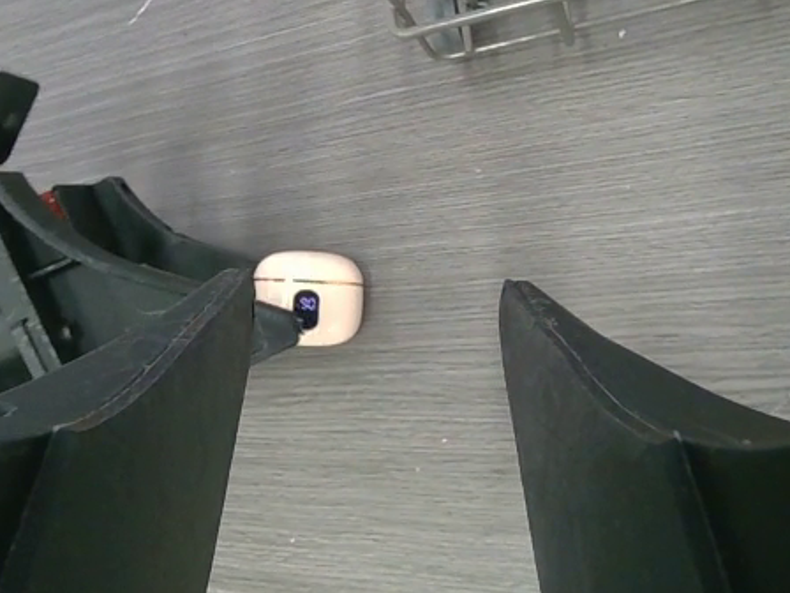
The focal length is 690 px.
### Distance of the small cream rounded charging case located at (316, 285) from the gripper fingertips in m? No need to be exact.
It measures 0.18 m.

